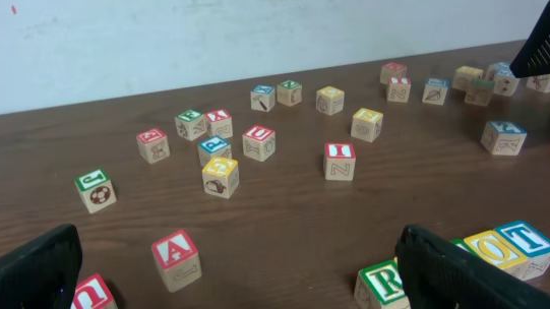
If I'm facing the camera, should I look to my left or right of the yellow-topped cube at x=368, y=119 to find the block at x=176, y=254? right
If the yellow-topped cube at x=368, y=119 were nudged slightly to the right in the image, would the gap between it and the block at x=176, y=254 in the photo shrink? no
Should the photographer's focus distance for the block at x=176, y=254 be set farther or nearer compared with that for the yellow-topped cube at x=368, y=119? nearer
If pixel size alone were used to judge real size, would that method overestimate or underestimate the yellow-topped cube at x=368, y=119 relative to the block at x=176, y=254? underestimate
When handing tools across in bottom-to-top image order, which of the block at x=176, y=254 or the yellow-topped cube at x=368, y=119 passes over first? the block
